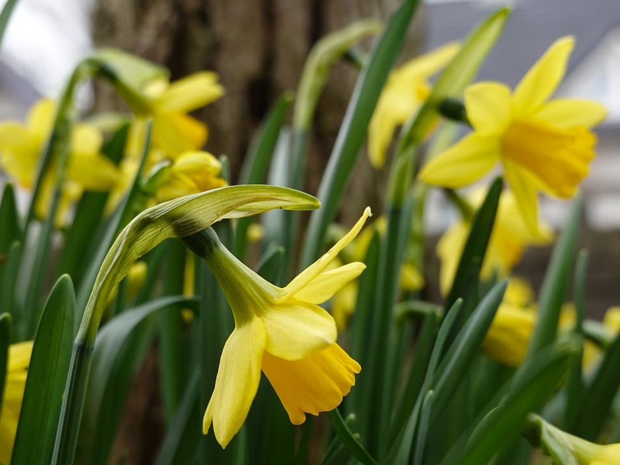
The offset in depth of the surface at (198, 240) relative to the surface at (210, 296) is -47 mm.
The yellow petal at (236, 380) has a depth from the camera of 227 mm.
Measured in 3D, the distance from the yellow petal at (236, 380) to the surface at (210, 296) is 55 mm.
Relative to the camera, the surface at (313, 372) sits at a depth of 236 mm.
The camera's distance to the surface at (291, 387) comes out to 239 mm.
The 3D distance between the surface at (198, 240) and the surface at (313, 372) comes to 40 mm.
